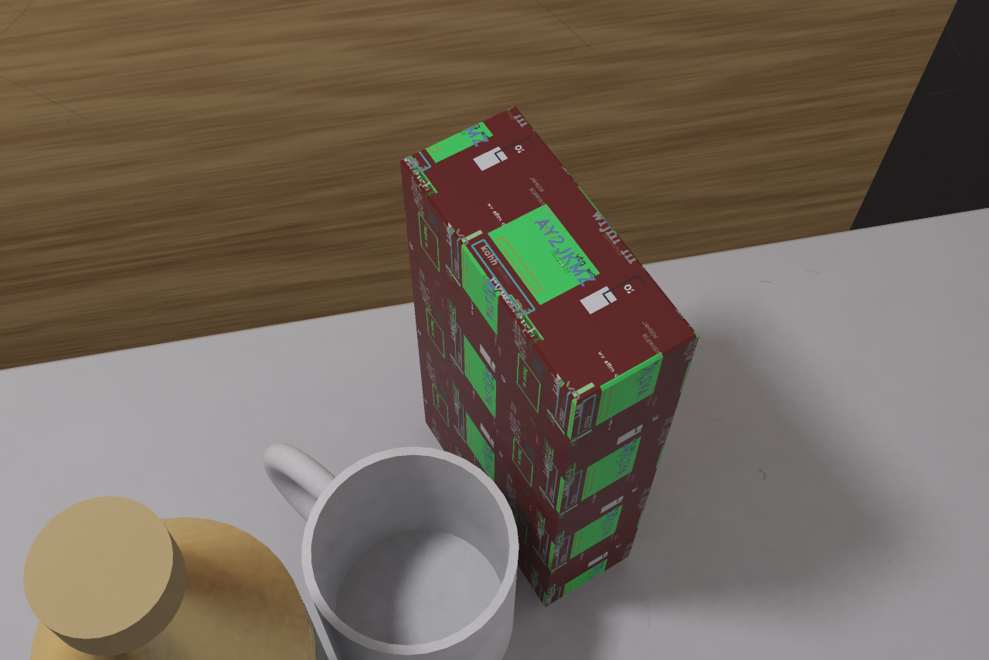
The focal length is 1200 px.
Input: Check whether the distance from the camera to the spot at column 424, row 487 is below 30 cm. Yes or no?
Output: no
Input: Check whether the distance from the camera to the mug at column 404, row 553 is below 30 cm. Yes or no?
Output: no
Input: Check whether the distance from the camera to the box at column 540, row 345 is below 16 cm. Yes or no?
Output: no
